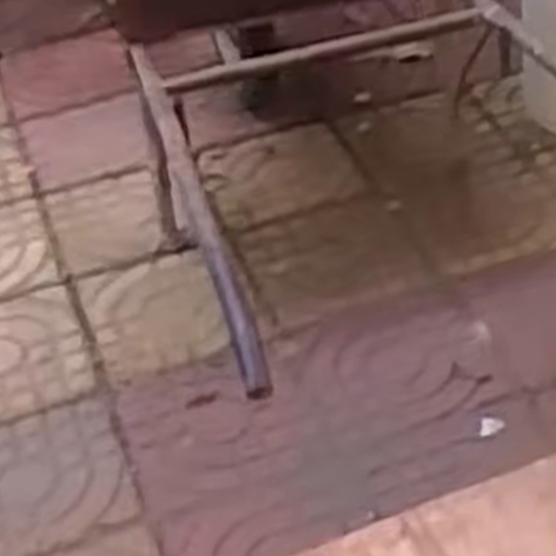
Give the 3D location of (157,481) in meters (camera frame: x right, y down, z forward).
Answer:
(-0.157, 0.267, 1.728)

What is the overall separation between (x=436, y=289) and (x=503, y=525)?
1.107 m

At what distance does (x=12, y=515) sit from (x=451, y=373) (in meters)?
0.601

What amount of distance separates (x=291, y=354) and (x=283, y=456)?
0.195 metres

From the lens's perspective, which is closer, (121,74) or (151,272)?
(151,272)

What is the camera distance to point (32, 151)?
2378mm

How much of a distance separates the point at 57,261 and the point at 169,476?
51.5 centimetres

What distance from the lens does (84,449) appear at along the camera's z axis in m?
1.768

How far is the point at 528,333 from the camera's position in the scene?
180.6 cm

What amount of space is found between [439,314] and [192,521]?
1.545ft

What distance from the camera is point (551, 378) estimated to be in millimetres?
1696

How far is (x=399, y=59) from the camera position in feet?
7.294

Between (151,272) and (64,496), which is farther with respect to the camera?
(151,272)

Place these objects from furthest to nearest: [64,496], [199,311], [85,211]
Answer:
[85,211] > [199,311] > [64,496]

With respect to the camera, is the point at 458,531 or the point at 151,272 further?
the point at 151,272

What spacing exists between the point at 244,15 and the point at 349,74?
351 millimetres

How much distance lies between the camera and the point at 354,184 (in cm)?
210.3

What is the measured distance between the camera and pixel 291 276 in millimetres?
2000

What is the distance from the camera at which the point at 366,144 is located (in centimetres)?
231.8

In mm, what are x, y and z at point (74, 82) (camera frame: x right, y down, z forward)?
(-386, -372, 2500)

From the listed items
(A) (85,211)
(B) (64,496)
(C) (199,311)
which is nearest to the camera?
(B) (64,496)

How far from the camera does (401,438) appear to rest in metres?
1.704

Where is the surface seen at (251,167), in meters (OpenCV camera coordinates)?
(-0.044, -0.184, 2.177)
